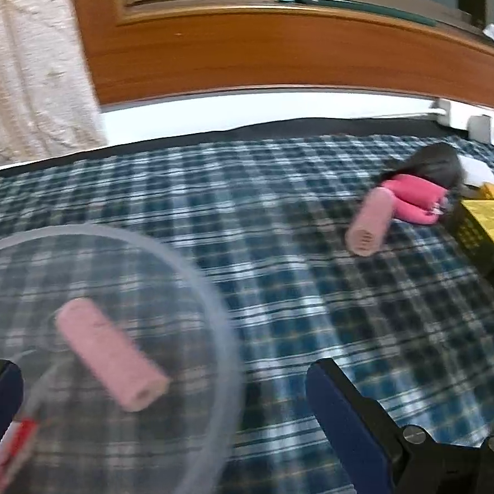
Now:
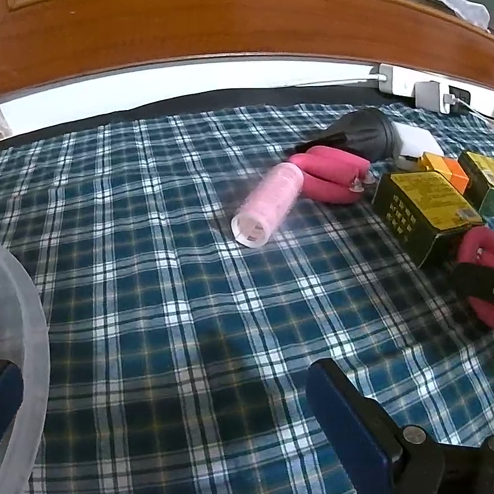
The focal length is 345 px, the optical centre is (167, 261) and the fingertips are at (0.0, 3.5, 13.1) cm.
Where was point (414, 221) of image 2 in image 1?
[481, 239]
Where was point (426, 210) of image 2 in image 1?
[490, 231]
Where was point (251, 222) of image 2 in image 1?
[360, 236]
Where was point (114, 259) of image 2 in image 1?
[250, 260]
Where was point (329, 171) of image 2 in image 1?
[414, 196]
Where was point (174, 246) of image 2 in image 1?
[300, 252]
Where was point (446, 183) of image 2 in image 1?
out of view
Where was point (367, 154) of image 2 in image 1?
[441, 183]
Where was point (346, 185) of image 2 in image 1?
[427, 208]
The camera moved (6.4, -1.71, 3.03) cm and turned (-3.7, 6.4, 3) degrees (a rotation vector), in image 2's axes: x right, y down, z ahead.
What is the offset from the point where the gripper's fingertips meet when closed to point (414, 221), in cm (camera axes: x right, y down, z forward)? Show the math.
In image 1: (481, 239)
Lens distortion: too large to triangulate
Depth ≈ 17.9 cm
Right of the camera ≈ 15.9 cm
Down from the camera ≈ -2.6 cm
From the fingertips = (right, down, depth) − fingertips = (15.9, -2.6, 17.9) − (0.0, 3.5, 13.1) = (15.9, -6.1, 4.8) cm
Between the fingers? no
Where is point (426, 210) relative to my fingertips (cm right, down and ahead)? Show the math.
In image 1: (490, 231)
Lens distortion: too large to triangulate
Depth ≈ 17.3 cm
Right of the camera ≈ 16.6 cm
Down from the camera ≈ -3.2 cm
From the fingertips = (right, down, depth) − fingertips = (16.6, -3.2, 17.3) − (0.0, 3.5, 13.1) = (16.6, -6.7, 4.2) cm
Between the fingers? no
